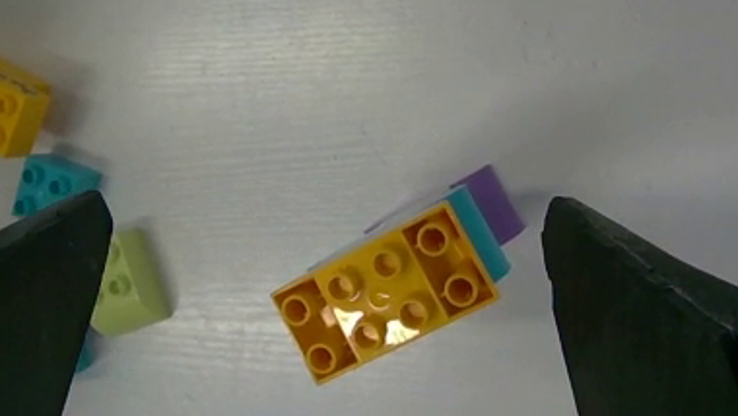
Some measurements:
Operator: If the gripper ignored the item closer to the image's bottom edge, which of the small teal brick at column 51, row 179 or the lime green brick at column 133, row 302 would it pick?
Robot: the small teal brick
Operator: If a printer prints this photo starting from its bottom edge, which of the lime green brick at column 133, row 302 or the small teal brick at column 51, row 179 gets printed first?
Robot: the lime green brick
